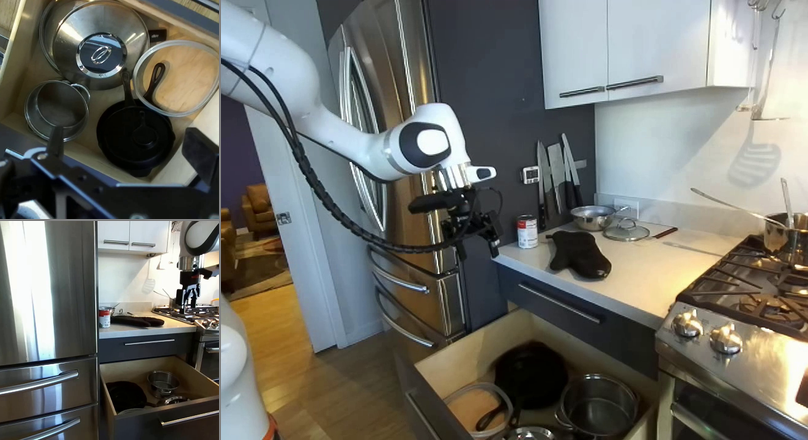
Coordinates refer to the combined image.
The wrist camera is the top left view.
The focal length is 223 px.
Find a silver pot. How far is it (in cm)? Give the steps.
Position in the image: (56, 110)
Endpoints: (31, 92), (81, 131)
Span in pixels = sqrt((81 - 31)^2 + (131 - 92)^2) = 63 px
Physical span: about 21.8 cm
Distance = focal length * physical span / span in pixels = 223 * 21.8 / 63 = 77.2 cm
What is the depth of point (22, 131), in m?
0.788
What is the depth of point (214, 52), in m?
0.612
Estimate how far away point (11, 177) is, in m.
0.102
